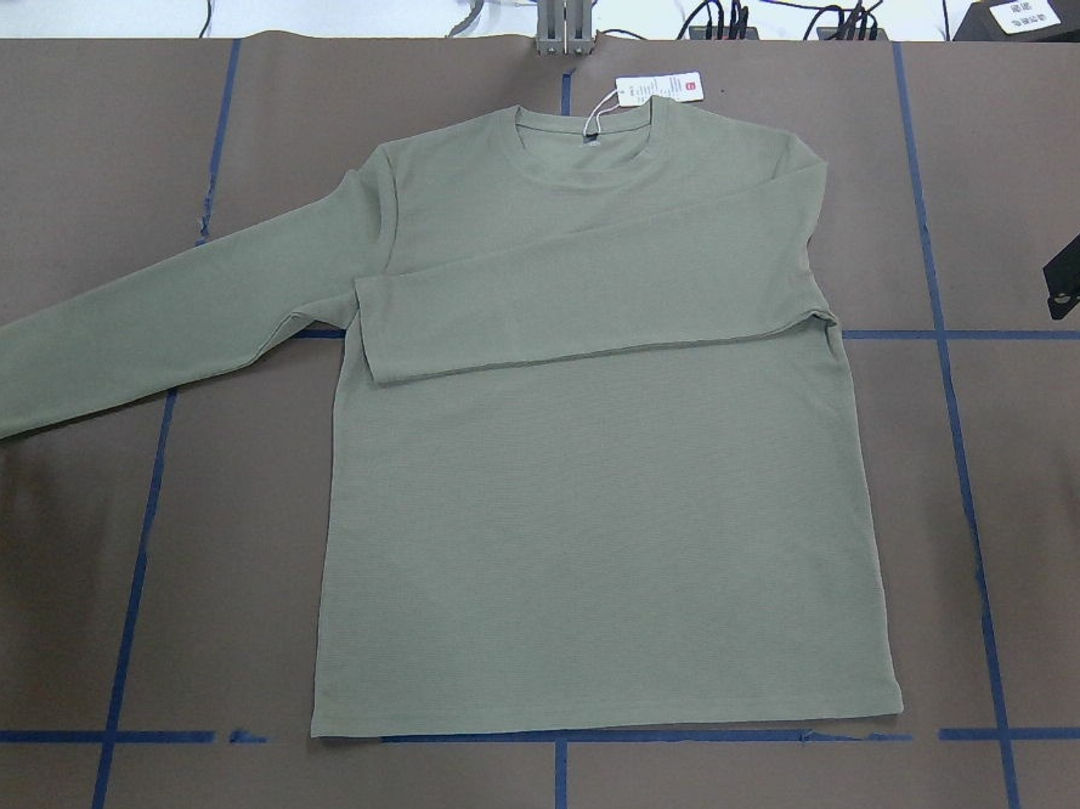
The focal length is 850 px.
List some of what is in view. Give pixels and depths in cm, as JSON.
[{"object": "white paper hang tag", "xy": [682, 85], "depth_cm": 101.8}, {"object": "aluminium frame post", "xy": [561, 27], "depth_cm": 98.9}]
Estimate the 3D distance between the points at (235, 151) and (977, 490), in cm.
88.8
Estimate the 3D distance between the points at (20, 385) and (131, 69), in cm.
42.1
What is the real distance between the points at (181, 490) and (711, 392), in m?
0.535
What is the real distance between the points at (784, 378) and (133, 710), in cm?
69.5
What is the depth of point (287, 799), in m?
0.735
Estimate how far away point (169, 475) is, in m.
0.838
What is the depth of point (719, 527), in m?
0.824
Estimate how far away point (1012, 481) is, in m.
0.850
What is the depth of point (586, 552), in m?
0.816
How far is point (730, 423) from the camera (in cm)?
86.2
